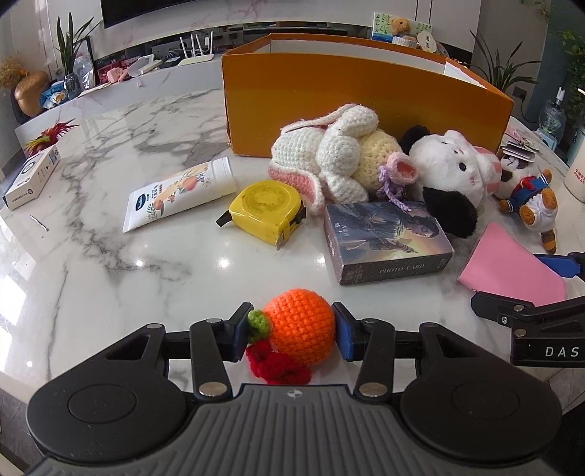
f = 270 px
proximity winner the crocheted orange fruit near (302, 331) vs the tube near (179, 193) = the crocheted orange fruit
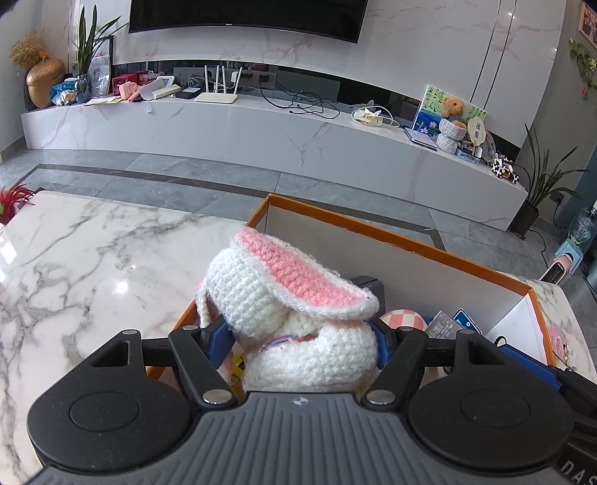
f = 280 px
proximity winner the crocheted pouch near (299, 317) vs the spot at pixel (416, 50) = the crocheted pouch near (299, 317)
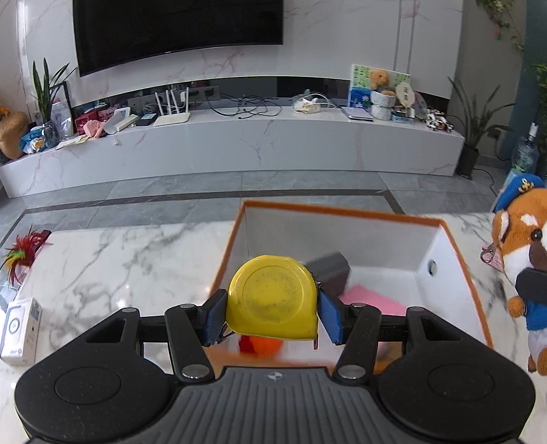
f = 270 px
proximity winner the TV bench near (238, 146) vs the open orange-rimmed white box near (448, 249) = the open orange-rimmed white box
